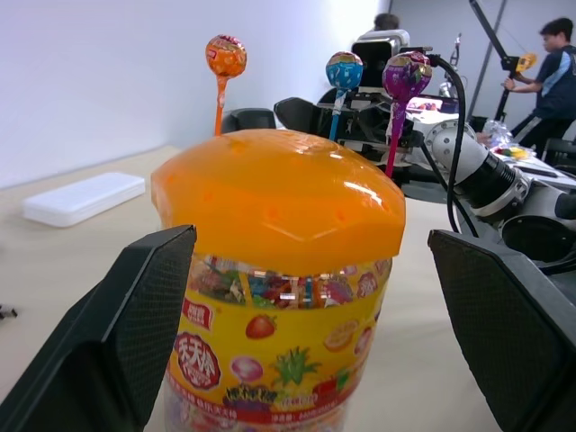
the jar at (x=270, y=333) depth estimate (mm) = 158
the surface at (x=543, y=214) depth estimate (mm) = 347
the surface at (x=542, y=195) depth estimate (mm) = 359
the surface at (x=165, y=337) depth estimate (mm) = 77
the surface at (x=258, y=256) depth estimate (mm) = 145
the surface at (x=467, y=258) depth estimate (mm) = 83
